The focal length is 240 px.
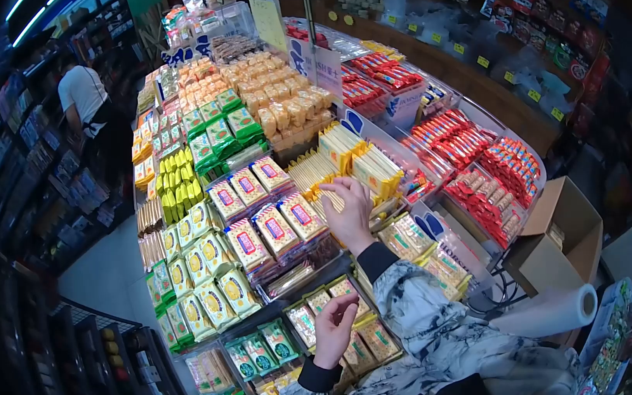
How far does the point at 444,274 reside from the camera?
477mm

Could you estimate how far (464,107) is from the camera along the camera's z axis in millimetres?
984

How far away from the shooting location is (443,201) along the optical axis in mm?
753

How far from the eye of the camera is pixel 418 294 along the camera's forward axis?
1.072 ft

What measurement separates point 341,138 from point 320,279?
0.384 meters

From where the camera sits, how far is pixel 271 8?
1.901 ft

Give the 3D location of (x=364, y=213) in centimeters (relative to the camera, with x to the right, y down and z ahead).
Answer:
(8.2, 2.7, 39.7)

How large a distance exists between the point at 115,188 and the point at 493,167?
2.811 metres

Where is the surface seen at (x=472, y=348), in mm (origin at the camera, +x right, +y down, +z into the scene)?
(186, 190, 202)

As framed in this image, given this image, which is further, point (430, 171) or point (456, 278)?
point (430, 171)

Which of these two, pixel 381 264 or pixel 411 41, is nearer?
pixel 381 264

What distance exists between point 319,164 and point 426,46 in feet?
6.526

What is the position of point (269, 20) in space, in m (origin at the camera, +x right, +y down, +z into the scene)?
(-0.172, -0.604, 0.646)

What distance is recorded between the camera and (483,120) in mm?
945

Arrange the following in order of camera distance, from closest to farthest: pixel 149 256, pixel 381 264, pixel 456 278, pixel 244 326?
pixel 381 264
pixel 456 278
pixel 244 326
pixel 149 256

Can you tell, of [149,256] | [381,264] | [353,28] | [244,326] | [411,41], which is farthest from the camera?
[353,28]

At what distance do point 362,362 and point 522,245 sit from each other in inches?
27.90

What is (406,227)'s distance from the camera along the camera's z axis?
575 mm

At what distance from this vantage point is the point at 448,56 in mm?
1630

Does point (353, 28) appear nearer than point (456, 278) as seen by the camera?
No

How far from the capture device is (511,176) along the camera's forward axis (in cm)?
67.3

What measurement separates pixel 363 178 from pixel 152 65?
4.965 metres

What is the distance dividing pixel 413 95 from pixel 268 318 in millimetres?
853
